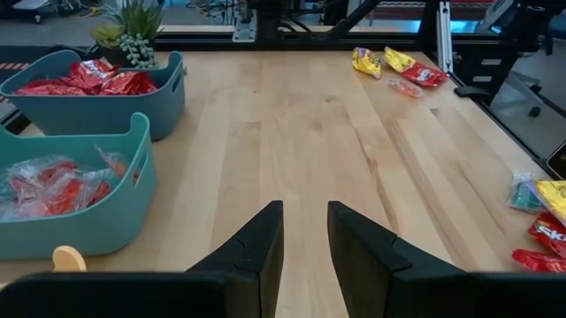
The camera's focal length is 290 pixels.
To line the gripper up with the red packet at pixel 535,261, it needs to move 20.9 centimeters right.
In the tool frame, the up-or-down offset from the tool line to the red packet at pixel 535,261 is 11.2 centimeters down.
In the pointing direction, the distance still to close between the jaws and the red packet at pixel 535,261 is 10.9 centimeters.
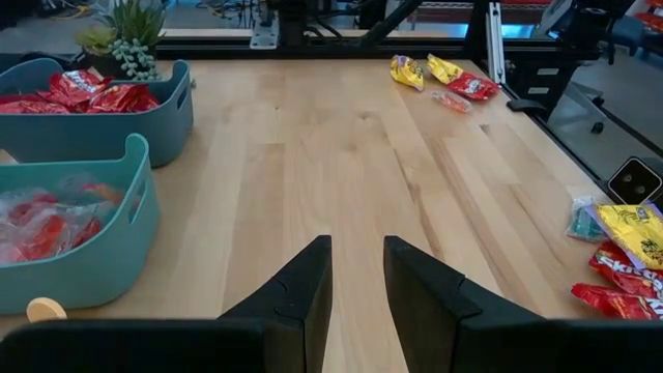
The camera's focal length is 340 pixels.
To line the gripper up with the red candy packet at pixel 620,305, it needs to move 20.1 centimeters right.
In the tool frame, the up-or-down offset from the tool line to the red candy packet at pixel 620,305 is 10.8 centimeters down.
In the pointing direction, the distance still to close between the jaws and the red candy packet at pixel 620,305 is 10.6 centimeters.
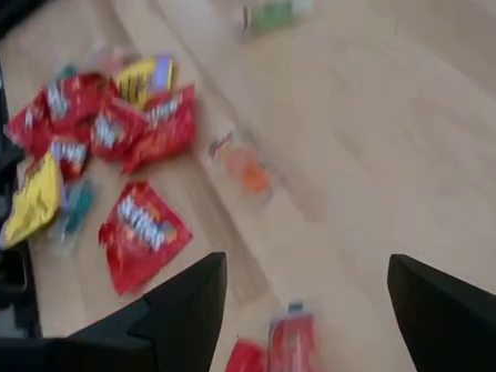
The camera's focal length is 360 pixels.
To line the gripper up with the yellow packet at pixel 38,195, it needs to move 22.1 centimeters left.
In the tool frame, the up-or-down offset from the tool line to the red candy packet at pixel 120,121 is 1.2 centimeters up.
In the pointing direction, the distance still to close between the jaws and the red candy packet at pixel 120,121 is 22.3 centimeters.
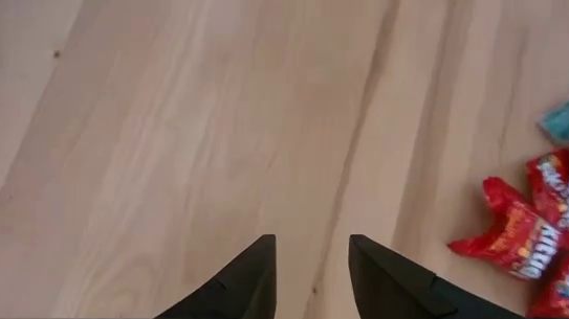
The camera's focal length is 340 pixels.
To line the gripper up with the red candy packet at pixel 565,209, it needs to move 19.4 centimeters right.
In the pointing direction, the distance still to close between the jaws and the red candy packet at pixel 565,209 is 13.0 centimeters.
